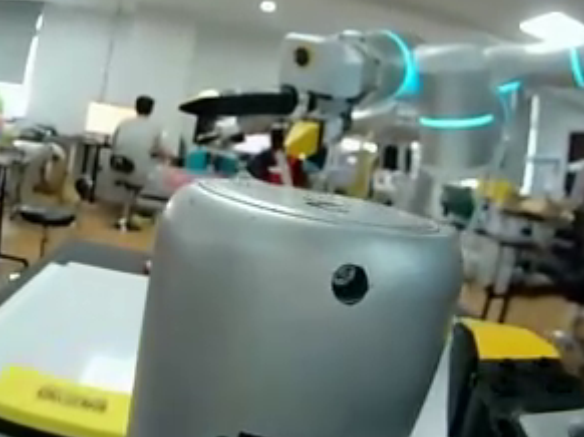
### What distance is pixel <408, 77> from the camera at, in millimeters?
Around 516mm.

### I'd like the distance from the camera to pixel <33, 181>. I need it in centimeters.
Around 311.7cm.

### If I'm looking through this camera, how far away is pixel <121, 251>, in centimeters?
Around 66.6cm.

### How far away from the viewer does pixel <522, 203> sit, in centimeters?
Around 409.4cm.

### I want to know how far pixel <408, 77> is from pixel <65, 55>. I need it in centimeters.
Around 475.2cm.

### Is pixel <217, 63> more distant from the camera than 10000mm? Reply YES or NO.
NO.

